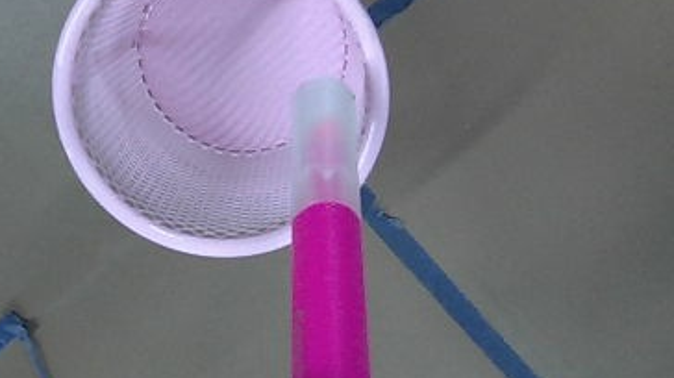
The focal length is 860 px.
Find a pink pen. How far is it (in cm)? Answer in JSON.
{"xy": [330, 336], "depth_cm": 16.8}
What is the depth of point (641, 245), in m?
0.340
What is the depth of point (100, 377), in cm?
36.4
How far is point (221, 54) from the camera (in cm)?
32.0
